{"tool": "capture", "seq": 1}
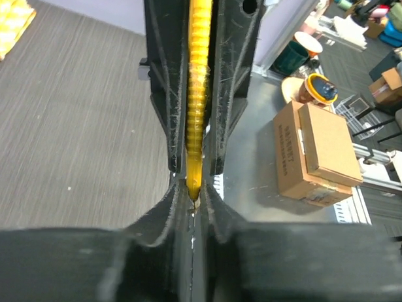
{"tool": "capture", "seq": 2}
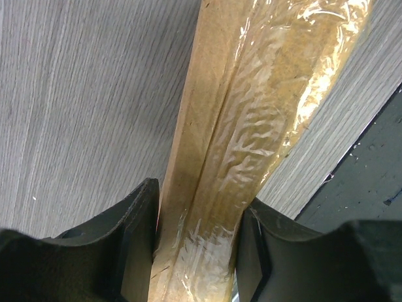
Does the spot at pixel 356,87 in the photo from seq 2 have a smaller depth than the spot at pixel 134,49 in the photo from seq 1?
yes

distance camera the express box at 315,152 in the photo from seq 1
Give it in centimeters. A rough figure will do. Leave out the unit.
59

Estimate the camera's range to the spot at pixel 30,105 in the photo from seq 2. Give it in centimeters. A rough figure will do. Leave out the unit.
18

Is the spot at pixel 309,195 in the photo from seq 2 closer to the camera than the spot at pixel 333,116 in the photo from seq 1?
yes

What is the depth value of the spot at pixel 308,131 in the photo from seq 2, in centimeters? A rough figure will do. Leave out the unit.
20

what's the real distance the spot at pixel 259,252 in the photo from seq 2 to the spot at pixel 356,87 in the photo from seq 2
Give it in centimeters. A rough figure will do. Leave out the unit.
16

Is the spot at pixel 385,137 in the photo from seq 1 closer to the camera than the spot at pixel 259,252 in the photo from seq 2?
no

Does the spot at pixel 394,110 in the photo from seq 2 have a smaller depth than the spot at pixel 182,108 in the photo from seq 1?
no

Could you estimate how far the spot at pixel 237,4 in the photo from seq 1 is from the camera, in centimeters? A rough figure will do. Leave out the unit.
12

